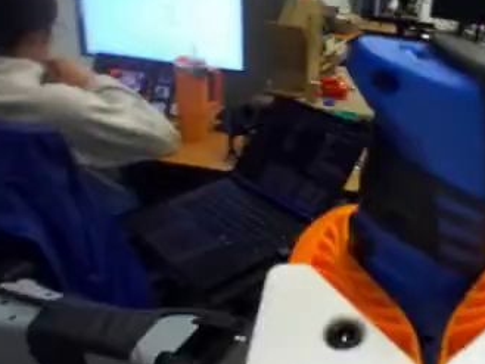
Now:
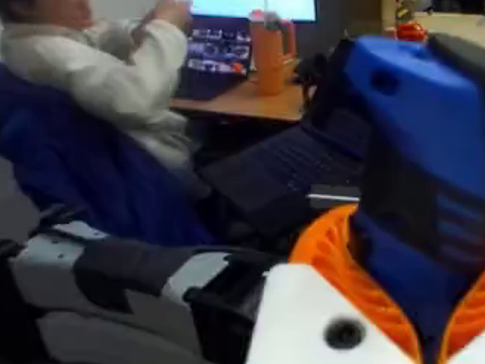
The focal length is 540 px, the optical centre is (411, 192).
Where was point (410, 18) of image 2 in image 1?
[333, 72]
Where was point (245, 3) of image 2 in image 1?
[169, 49]
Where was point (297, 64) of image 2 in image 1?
[220, 111]
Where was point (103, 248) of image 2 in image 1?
[62, 309]
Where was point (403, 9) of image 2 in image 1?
[326, 63]
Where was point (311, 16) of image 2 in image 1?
[238, 66]
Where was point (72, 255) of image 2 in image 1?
[26, 317]
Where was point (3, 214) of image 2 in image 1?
out of view
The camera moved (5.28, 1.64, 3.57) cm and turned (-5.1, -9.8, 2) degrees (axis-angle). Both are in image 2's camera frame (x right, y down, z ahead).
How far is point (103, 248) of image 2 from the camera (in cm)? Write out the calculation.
Same point in image 1: (62, 309)
Lens distortion: small
With the camera's turn undone = (62, 309) rotated by (5.1, 9.8, -2) degrees = (188, 261)
Disparity in x = 188 - 103 = 85 px
Pixels from centre = 188 - 411 = -223 px
Depth = (focal length · move right - pixels from centre · move ahead) / disparity = (540 · 5.28 - (-223) · 3.57) / 85 = (2851.2 - (-796.11)) / 85 = 3647.31 / 85 = 42.9 cm
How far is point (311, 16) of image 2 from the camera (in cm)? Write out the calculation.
Same point in image 1: (238, 66)
Lens distortion: small
With the camera's turn undone = (238, 66) rotated by (5.1, 9.8, -2) degrees = (328, 25)
Disparity in x = 328 - 311 = 17 px
Pixels from centre = 328 - 411 = -83 px
Depth = (focal length · move right - pixels from centre · move ahead) / disparity = (540 · 5.28 - (-83) · 3.57) / 17 = (2851.2 - (-296.31)) / 17 = 3147.51 / 17 = 185.1 cm
